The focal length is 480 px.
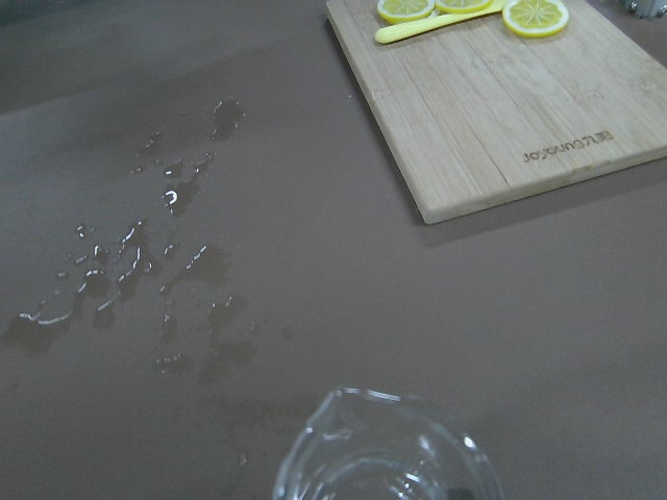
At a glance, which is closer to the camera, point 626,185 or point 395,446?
point 395,446

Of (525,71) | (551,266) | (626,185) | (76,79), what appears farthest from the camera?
(76,79)

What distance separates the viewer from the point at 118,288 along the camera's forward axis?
36.9cm

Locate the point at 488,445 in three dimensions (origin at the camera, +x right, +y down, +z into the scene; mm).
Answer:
(86, 110, 268)

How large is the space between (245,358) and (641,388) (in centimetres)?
23.9

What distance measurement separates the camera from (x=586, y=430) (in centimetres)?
26.6

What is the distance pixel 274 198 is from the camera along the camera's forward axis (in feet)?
1.315

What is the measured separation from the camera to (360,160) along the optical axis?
41.2 cm

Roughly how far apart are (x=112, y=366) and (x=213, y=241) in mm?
116

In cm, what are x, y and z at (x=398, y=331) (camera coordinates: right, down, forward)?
(4.2, 5.5, 31.6)

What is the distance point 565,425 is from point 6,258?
0.436 m

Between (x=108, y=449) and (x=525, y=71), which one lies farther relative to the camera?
(x=525, y=71)

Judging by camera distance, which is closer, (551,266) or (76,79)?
(551,266)

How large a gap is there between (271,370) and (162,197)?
0.648 ft

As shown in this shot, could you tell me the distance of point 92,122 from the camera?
0.501m

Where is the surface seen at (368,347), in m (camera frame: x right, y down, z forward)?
(0.022, 0.064, 0.313)

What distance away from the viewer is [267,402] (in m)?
0.301

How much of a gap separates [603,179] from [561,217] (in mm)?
50

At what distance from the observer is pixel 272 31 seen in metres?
0.554

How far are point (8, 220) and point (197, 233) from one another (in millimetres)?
186

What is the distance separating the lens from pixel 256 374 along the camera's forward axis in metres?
0.312

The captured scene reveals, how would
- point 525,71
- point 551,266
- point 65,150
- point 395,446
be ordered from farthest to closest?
point 65,150, point 525,71, point 551,266, point 395,446

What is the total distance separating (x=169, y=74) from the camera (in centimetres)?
53.3
